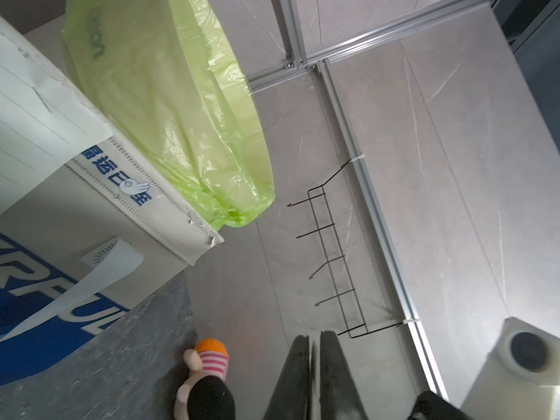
sideways move to the lined receipt:
14.1 centimeters left
the lined receipt height off gripper centerline, wrist view:
6.2 centimeters up
the lined receipt depth along approach from fingertips:
6.6 centimeters
